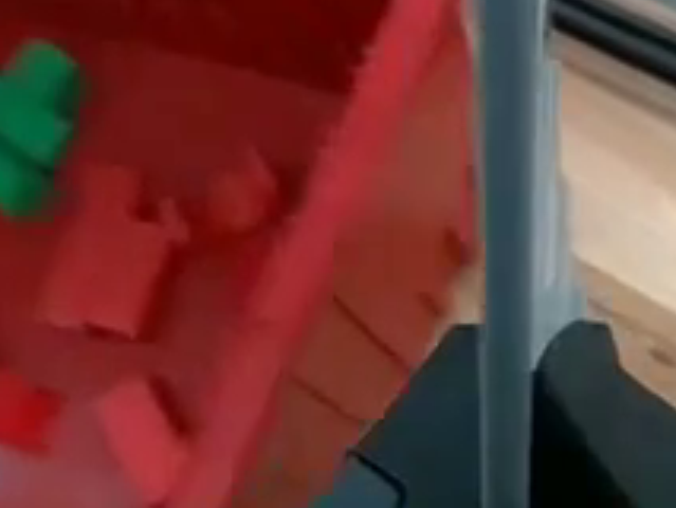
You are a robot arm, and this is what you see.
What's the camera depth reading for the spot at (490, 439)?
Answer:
7.7 centimeters
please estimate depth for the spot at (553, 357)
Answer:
9.5 centimeters
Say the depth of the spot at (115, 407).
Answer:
52.3 centimeters
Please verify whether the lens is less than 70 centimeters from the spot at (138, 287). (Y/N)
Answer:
Y
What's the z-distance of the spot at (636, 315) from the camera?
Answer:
47.9 centimeters
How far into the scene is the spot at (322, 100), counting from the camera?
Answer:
56.4 centimeters
